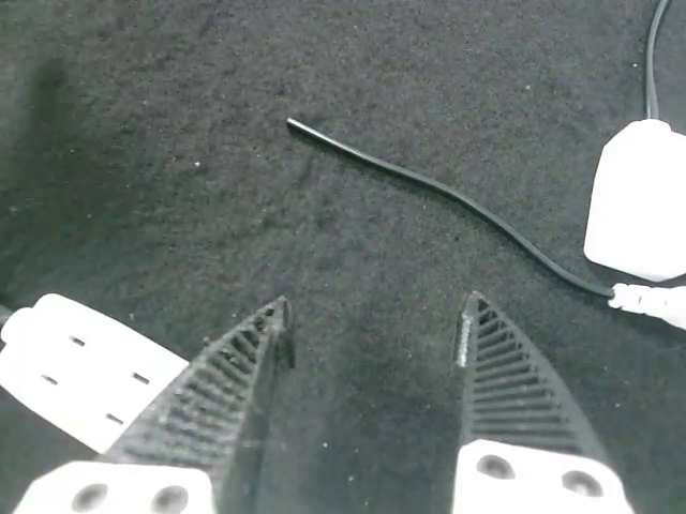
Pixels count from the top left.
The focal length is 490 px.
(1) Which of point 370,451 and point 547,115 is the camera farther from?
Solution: Point 547,115
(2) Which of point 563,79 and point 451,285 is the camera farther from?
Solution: Point 563,79
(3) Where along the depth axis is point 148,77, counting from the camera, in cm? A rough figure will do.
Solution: About 19cm
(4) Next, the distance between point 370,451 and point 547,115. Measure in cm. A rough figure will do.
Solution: About 14cm
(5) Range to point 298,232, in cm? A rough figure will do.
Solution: About 17cm
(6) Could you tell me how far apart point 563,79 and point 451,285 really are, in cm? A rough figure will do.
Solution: About 10cm
